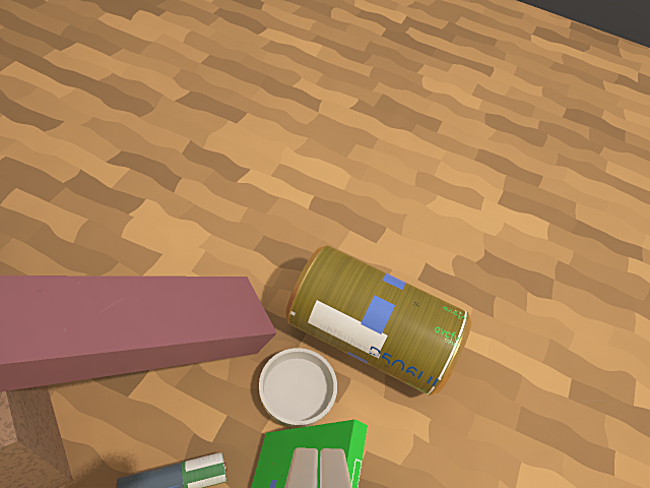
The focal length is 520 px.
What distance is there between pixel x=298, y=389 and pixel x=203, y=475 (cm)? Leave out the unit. 8.6
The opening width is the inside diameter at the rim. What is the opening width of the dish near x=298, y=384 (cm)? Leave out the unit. 5.0
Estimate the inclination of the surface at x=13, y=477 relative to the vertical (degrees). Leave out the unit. 0
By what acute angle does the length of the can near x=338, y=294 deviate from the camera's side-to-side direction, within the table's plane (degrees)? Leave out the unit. 26
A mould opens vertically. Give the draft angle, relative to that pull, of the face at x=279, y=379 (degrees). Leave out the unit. 90
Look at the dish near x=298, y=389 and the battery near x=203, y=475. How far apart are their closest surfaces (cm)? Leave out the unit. 3.9
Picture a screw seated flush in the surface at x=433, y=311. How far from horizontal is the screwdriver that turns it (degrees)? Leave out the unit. 79
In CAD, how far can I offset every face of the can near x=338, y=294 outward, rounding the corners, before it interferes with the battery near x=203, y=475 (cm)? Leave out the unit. 9.8
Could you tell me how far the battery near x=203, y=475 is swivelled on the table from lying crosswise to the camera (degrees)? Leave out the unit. 15
